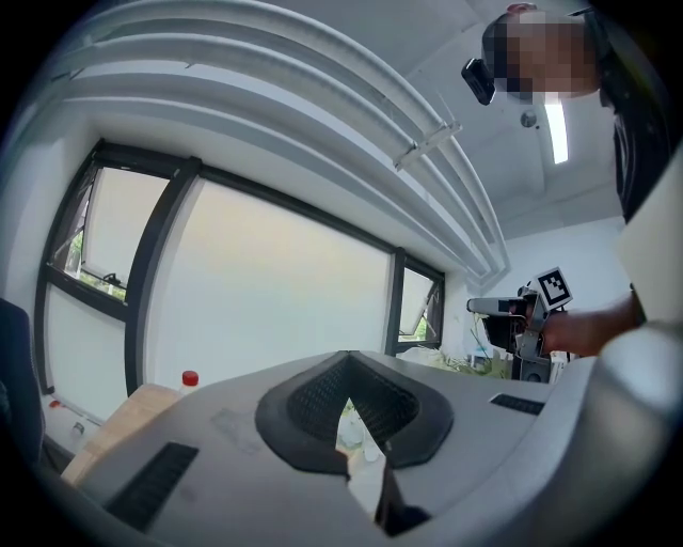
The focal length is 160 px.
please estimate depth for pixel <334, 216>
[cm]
~109.7 centimetres.

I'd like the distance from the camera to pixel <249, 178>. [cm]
~78.2 centimetres.

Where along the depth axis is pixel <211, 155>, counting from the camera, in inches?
~23.1 inches.

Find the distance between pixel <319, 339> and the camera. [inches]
~39.1 inches.

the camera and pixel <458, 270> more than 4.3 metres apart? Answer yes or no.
No.

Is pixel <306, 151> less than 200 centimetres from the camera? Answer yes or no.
Yes.

